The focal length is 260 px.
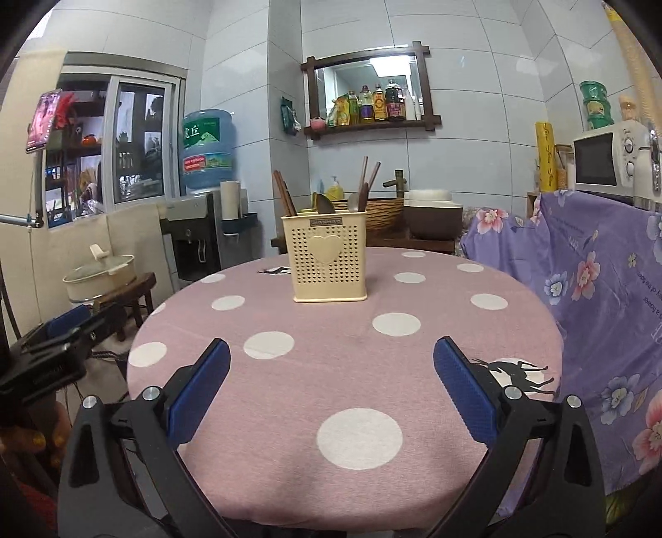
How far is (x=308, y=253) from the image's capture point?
0.43 metres

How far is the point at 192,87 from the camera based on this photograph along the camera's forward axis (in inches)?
41.21

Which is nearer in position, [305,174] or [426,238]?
[426,238]

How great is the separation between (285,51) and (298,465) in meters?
1.69

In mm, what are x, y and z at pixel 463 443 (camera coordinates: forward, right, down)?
(150, 107, 144)

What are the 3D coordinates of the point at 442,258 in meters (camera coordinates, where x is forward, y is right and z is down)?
(0.667, 0.311, -0.026)

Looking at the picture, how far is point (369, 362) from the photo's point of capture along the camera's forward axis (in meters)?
0.28

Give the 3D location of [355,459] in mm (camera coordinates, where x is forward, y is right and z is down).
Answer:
(155, 18, 149)

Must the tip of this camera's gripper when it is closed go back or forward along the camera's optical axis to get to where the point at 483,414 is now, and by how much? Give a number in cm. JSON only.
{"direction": "back", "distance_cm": 6.8}

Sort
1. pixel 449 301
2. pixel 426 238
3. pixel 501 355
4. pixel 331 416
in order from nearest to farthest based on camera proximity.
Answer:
pixel 331 416 → pixel 501 355 → pixel 449 301 → pixel 426 238

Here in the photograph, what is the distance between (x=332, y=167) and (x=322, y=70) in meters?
0.66

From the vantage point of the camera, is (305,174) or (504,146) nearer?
(504,146)

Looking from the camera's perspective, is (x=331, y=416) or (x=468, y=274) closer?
(x=331, y=416)

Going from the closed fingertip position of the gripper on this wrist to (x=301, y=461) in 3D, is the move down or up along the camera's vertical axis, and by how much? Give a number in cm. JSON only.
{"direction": "down", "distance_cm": 11.6}

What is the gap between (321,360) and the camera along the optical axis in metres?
0.29

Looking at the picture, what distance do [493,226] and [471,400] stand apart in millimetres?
905

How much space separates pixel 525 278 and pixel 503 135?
855 millimetres

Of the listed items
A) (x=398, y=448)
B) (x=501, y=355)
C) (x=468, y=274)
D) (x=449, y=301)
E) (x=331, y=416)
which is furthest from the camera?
(x=468, y=274)

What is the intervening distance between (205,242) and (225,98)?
80.3 cm

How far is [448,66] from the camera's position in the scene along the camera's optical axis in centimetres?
97.4

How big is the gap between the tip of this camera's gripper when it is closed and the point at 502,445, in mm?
97

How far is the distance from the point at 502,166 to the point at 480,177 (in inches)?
6.05

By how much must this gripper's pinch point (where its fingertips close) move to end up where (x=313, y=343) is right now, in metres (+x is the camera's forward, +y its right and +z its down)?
(0.198, -0.025, 0.064)

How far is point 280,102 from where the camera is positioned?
3.617 feet

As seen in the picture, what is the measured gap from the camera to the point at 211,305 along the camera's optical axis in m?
0.46

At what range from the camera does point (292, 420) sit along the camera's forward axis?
20.1 cm

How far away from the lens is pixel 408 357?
279 mm
